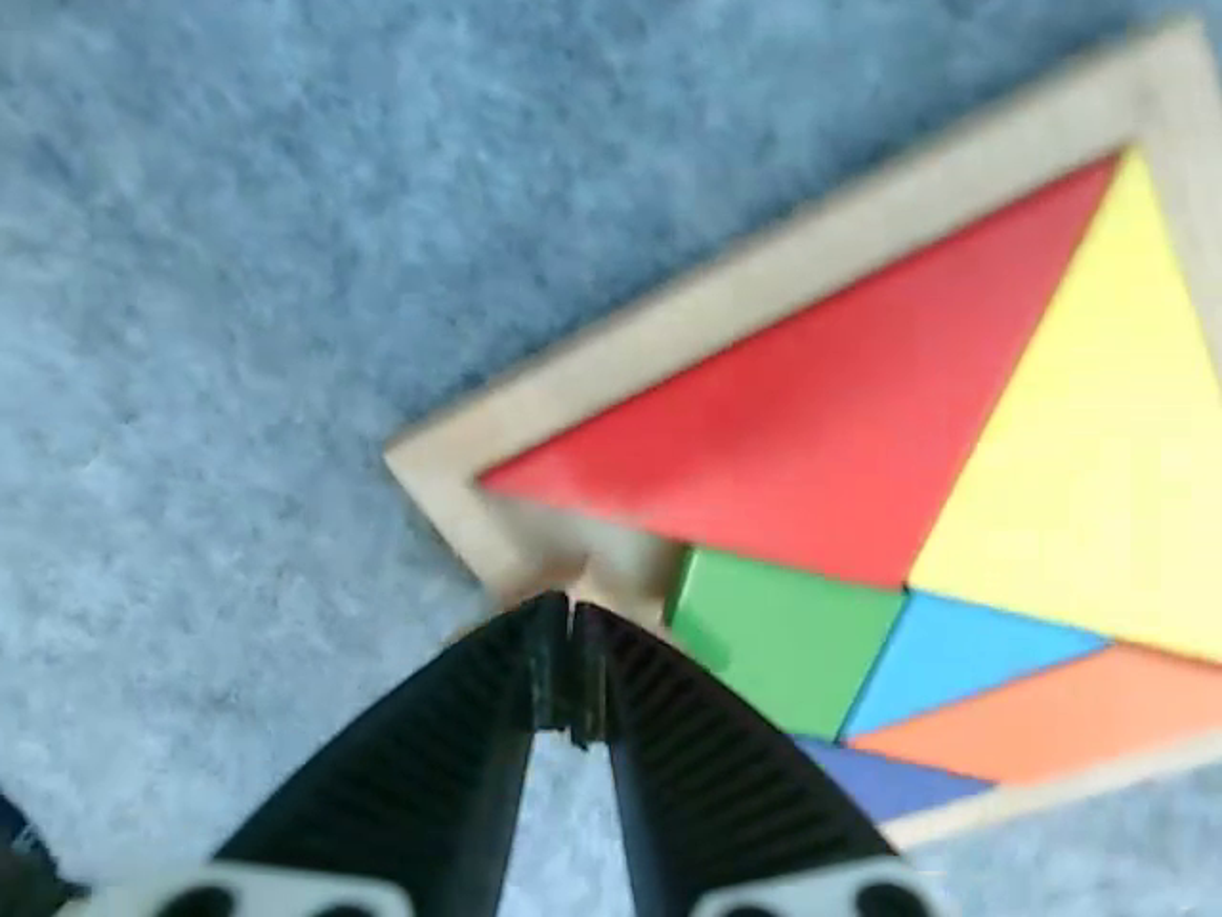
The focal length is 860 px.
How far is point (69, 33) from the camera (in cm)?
11.3
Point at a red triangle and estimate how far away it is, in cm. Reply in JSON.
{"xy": [812, 447], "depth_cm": 12.5}
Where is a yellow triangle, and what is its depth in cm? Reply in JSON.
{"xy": [1079, 516], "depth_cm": 12.7}
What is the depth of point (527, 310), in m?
0.128
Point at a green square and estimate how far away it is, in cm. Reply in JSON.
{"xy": [787, 635], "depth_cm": 14.2}
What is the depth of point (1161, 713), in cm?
14.5
